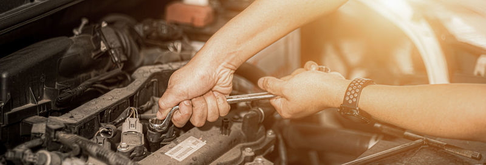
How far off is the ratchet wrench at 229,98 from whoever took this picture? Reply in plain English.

In camera coordinates, the ratchet wrench at 229,98 has a depth of 92.2 centimetres.

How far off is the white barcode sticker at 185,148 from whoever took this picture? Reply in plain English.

In camera coordinates, the white barcode sticker at 185,148 has a depth of 85.6 centimetres.

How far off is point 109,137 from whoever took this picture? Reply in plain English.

In camera coordinates, point 109,137 has a depth of 82.7 centimetres.

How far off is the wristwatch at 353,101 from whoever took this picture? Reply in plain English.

In camera coordinates, the wristwatch at 353,101 has a depth of 84.1 centimetres.

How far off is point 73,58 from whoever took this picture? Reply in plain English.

In camera coordinates, point 73,58 has a depth of 91.7 centimetres.

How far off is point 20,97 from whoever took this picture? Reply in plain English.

In camera coordinates, point 20,97 has a depth of 81.8 centimetres.

